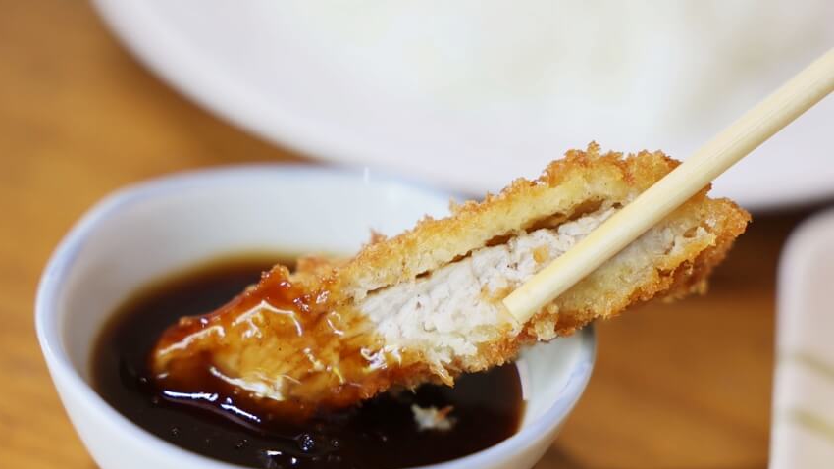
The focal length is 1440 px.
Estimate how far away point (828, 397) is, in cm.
24.9
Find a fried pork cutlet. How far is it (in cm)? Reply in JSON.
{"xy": [441, 290], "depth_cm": 20.9}
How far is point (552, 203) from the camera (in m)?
0.204
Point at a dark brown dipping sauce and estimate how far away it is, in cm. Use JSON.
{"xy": [289, 441], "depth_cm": 21.8}
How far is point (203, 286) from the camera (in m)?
0.253
